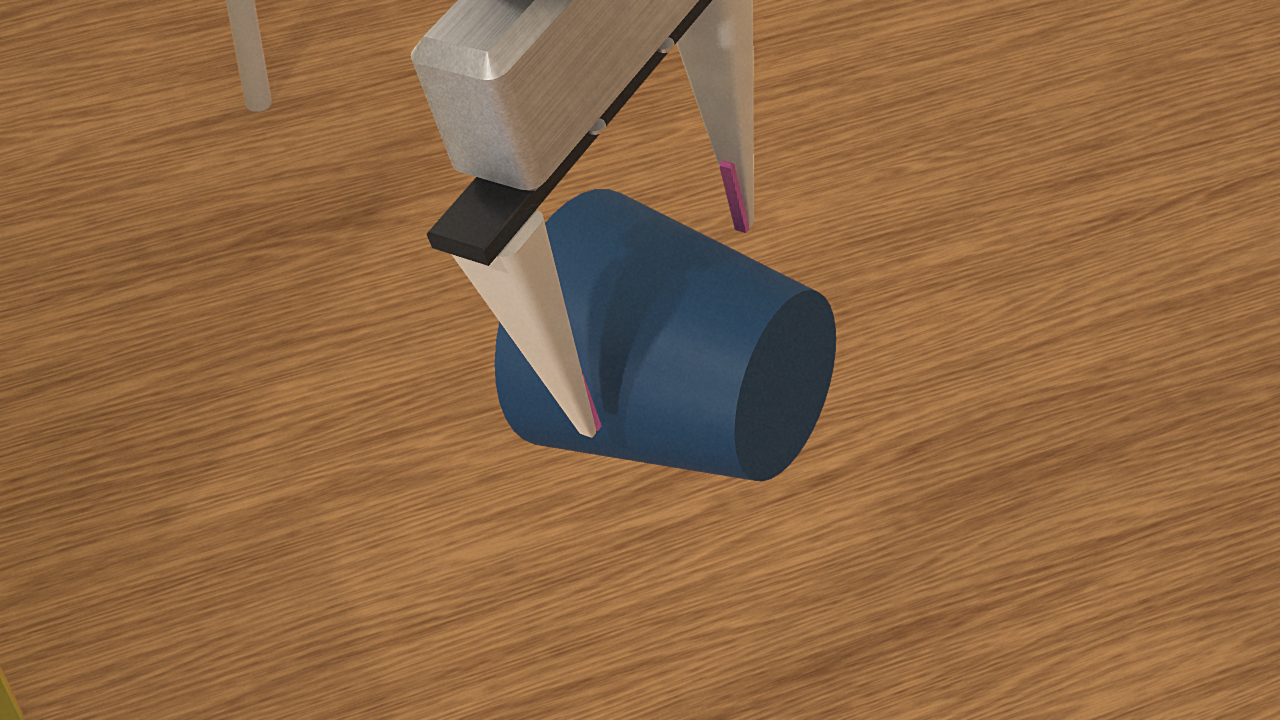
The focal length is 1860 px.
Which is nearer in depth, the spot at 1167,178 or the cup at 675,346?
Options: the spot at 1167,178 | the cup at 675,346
the cup at 675,346
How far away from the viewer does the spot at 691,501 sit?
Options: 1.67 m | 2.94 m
1.67 m
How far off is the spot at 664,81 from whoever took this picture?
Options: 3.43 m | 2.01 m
2.01 m
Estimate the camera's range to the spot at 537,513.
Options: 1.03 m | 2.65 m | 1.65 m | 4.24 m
1.65 m
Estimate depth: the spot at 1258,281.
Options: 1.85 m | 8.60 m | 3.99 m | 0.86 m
1.85 m
